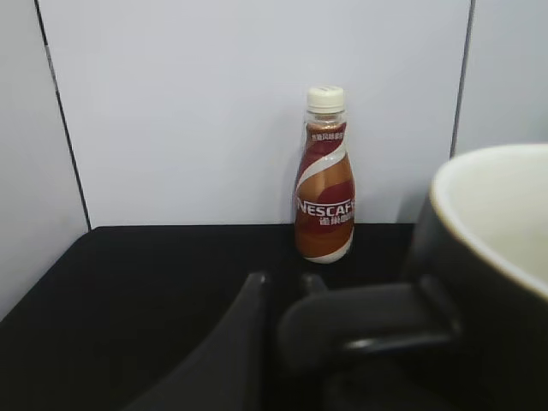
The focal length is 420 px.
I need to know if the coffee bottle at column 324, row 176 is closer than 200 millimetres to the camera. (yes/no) no
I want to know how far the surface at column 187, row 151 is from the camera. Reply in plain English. Estimated at 441 millimetres.
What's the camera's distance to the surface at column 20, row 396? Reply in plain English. Approximately 269 millimetres.
